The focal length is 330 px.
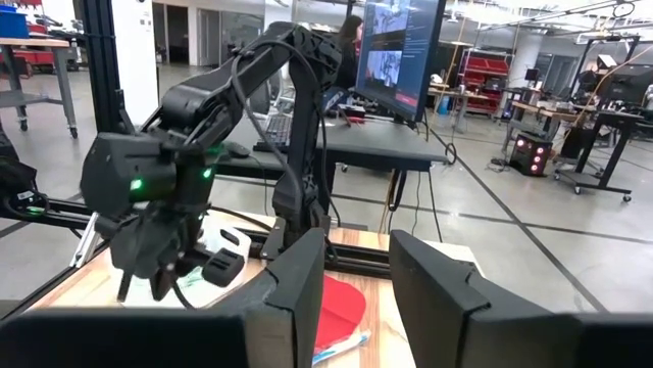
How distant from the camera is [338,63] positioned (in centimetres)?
53.6

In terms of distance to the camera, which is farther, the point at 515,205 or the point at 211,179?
the point at 515,205

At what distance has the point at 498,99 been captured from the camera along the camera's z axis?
5.378 m

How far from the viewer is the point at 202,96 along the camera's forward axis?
35.5cm

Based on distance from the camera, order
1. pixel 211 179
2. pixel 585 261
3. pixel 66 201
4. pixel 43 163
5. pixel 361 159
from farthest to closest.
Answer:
pixel 43 163 → pixel 585 261 → pixel 361 159 → pixel 66 201 → pixel 211 179

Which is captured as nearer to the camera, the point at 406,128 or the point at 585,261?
the point at 406,128

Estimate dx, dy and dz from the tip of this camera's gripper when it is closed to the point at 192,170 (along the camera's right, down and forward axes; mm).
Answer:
(-157, -35, 252)

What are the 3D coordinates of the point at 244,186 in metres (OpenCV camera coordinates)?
(-0.720, 0.013, 2.905)

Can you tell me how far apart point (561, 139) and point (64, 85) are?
5609mm

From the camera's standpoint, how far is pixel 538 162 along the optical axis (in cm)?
408.1

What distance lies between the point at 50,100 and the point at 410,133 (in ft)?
12.129

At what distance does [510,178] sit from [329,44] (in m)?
4.221

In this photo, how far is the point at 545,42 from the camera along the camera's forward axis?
192.15 inches

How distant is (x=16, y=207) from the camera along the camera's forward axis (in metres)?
0.685

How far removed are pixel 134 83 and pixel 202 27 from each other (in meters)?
1.740

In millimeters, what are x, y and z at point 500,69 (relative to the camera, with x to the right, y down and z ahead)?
(2716, -1809, 5140)

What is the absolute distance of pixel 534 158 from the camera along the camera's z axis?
13.426ft

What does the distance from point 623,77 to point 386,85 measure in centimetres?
385.8

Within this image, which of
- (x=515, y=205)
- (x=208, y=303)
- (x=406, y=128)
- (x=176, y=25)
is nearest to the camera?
(x=208, y=303)

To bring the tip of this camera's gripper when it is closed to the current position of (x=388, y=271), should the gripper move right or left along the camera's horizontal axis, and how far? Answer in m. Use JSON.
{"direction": "right", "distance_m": 0.112}

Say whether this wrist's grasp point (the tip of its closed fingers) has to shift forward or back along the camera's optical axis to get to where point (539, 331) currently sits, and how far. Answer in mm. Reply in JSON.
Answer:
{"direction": "back", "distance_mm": 68}

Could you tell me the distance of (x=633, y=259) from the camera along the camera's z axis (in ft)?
8.460

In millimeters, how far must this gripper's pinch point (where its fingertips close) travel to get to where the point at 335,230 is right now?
703

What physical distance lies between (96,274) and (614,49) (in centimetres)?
592.1

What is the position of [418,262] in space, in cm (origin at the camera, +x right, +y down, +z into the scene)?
(2.2, 1.8, 7.9)

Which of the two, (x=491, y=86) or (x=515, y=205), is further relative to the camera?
(x=491, y=86)

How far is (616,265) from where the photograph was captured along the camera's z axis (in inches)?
97.27
